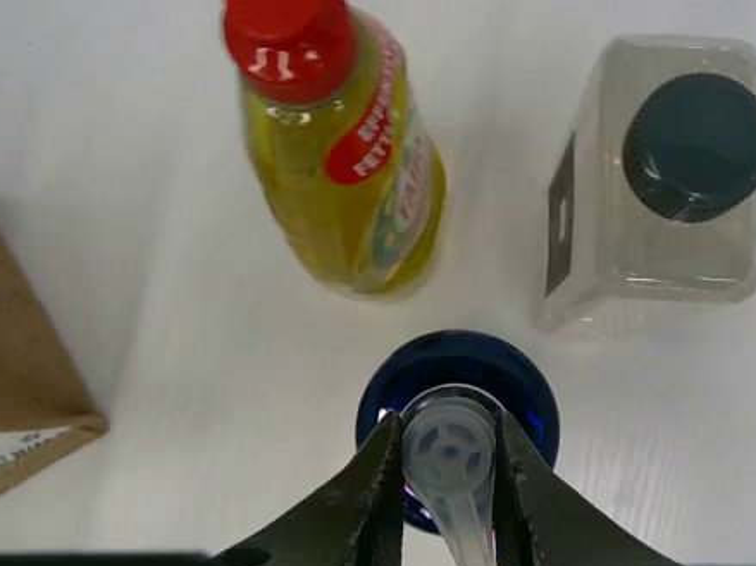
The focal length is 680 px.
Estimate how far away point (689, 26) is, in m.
0.355
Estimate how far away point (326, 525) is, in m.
0.091
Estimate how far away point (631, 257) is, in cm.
18.2
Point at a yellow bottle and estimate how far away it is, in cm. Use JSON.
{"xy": [348, 164], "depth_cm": 18.6}
